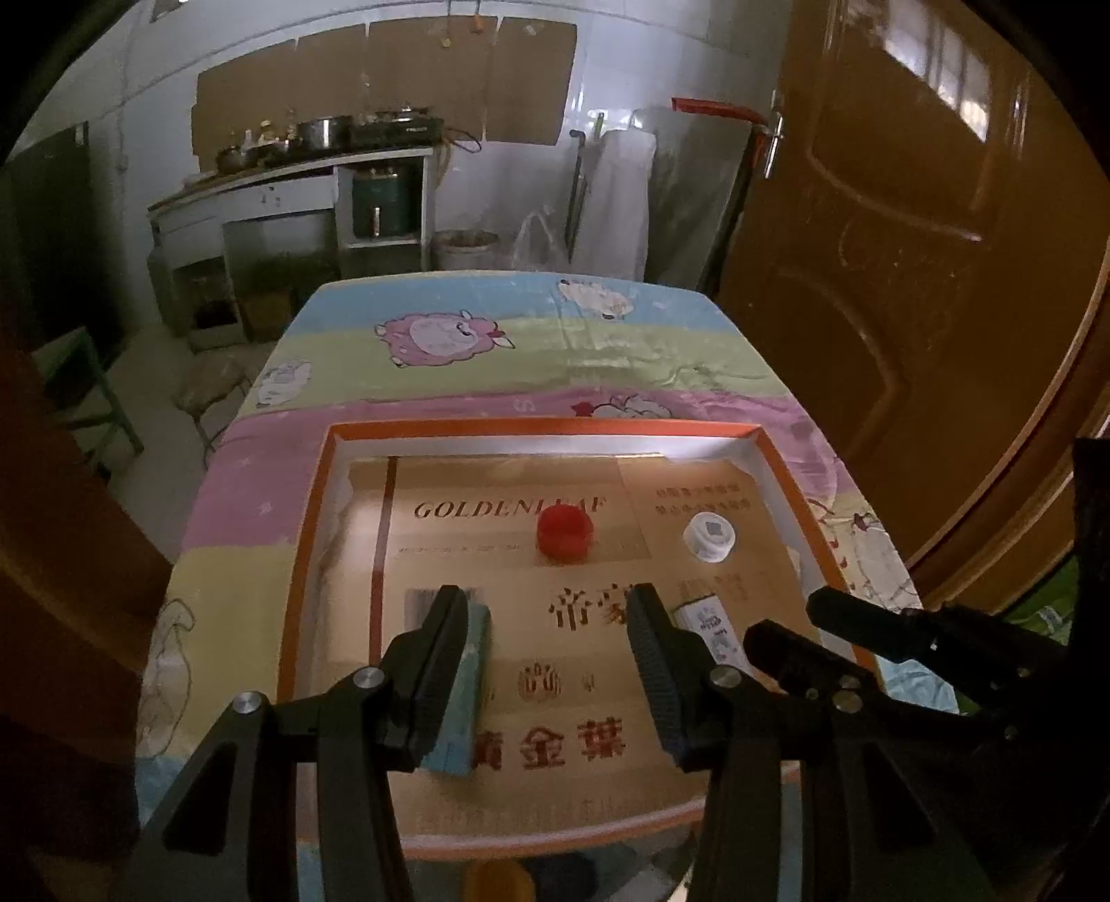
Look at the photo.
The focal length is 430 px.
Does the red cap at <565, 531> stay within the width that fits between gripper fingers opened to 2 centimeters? No.
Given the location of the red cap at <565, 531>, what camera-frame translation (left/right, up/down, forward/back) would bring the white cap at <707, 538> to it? 8.2 centimeters left, then 0.6 centimeters up, then 0.7 centimeters back.
